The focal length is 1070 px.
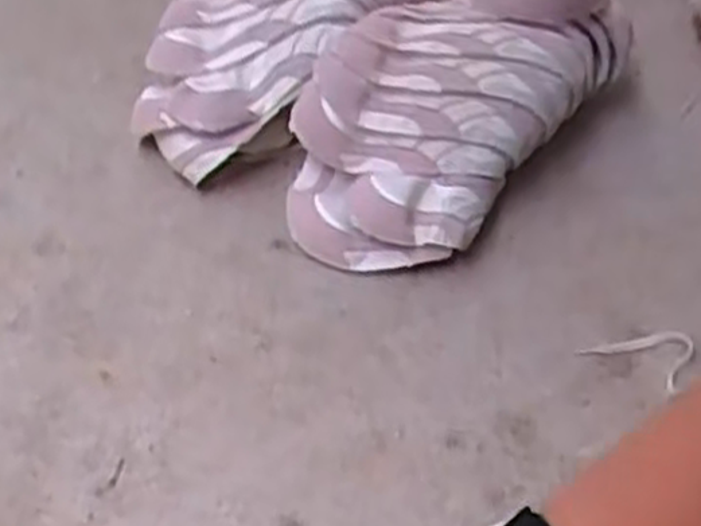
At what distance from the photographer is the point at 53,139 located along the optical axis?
103.8cm

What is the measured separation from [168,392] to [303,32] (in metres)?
0.355

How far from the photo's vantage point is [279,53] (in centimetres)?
97.9

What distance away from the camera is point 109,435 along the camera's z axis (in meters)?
0.841

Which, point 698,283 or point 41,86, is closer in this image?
point 698,283

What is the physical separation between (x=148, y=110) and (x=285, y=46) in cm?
14.5

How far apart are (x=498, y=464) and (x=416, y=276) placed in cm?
19.3

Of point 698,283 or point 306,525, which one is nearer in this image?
point 306,525

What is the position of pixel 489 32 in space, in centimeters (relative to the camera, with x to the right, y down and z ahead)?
(12.9, -21.3, 98.3)

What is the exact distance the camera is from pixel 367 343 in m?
0.901

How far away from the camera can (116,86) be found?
3.659 ft

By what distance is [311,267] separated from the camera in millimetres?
957

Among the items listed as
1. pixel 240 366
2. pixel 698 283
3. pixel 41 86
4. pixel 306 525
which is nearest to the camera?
pixel 306 525

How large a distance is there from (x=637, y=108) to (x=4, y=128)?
2.112 feet

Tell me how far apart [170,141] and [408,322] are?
0.285 metres

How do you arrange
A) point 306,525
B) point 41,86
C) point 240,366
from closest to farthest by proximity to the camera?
point 306,525, point 240,366, point 41,86

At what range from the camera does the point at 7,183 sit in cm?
99.8

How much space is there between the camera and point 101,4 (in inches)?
47.29

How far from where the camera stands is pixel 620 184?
1.018 metres

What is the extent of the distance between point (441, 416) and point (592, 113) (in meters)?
0.392

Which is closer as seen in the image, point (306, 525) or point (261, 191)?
point (306, 525)

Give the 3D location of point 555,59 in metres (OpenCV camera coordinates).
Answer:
(0.193, -0.191, 0.997)

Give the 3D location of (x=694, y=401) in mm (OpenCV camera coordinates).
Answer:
(104, 42, 321)
